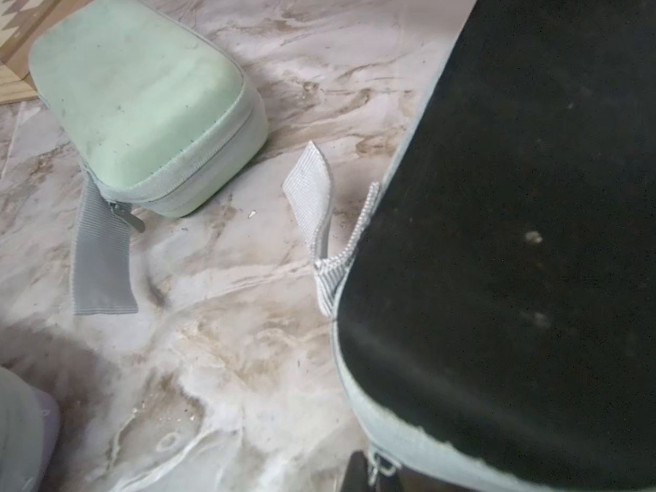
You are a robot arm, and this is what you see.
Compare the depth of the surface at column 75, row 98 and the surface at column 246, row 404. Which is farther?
surface at column 75, row 98

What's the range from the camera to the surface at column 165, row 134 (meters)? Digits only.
0.160

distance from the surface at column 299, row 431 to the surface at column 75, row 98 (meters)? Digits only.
0.182

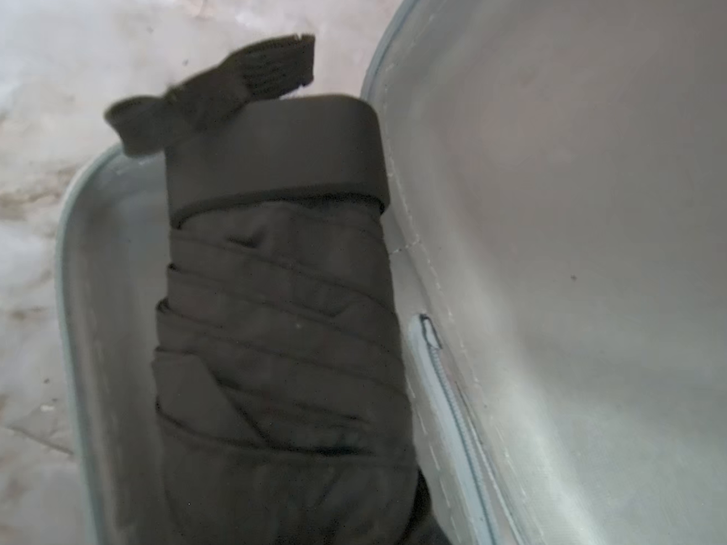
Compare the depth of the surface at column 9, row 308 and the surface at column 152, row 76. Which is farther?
surface at column 152, row 76

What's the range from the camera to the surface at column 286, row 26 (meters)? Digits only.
0.150

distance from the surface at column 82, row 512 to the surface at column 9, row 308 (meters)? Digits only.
0.054

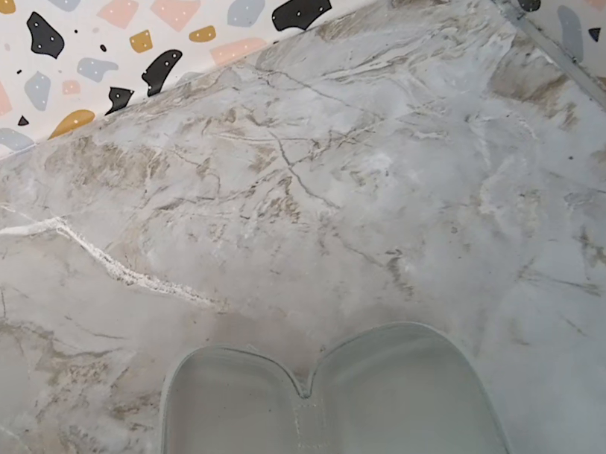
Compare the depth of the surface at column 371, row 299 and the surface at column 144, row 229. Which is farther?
surface at column 144, row 229

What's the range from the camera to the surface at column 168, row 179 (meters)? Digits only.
0.424

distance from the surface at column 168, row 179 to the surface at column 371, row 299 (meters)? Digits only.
0.199

